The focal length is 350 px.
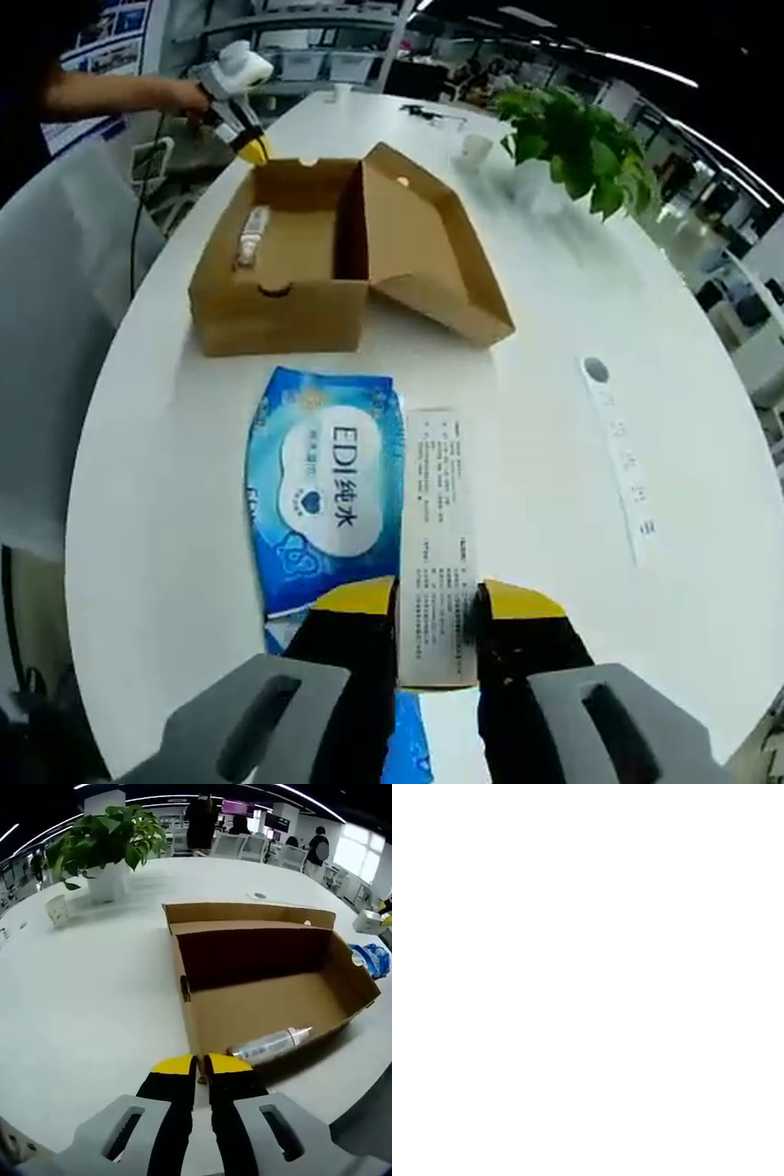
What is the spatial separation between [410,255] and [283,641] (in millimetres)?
357

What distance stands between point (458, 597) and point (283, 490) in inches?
6.37

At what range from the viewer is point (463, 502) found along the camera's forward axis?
11.9 centimetres

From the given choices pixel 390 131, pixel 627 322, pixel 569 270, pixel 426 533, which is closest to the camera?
pixel 426 533

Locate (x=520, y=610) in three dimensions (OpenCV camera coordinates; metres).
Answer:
(0.032, 0.057, 0.073)

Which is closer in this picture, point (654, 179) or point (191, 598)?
point (191, 598)

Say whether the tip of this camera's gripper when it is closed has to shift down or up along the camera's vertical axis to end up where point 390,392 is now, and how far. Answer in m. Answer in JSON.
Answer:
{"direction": "up", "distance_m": 0.064}

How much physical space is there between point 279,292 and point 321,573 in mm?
210

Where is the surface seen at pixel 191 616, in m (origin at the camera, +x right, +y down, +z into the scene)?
(-0.158, 0.161, 0.187)

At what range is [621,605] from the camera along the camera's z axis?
9.23 inches

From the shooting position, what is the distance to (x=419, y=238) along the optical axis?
1.265ft

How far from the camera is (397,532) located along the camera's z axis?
0.734ft

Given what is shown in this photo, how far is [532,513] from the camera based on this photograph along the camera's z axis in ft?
0.910

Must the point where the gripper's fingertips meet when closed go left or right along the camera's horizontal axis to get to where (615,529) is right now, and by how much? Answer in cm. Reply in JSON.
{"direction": "right", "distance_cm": 19.7}

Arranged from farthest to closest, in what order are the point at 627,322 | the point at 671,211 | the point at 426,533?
the point at 671,211 → the point at 627,322 → the point at 426,533

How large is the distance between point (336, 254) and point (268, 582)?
367 millimetres

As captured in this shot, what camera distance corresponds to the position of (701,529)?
0.291 metres

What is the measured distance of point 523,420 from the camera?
0.330 meters

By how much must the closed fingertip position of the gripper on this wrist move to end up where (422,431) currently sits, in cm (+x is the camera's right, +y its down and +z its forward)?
(-1.5, -4.8, 2.5)

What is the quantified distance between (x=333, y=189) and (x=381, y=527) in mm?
456

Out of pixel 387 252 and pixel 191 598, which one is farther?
pixel 387 252

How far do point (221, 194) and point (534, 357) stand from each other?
1.883 feet

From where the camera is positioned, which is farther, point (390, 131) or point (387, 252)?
point (390, 131)

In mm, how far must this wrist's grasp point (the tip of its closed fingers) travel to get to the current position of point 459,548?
19

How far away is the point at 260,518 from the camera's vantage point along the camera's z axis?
8.43 inches

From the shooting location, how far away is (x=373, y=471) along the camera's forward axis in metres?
0.242

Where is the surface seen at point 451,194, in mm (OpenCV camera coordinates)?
(83, -313, 472)
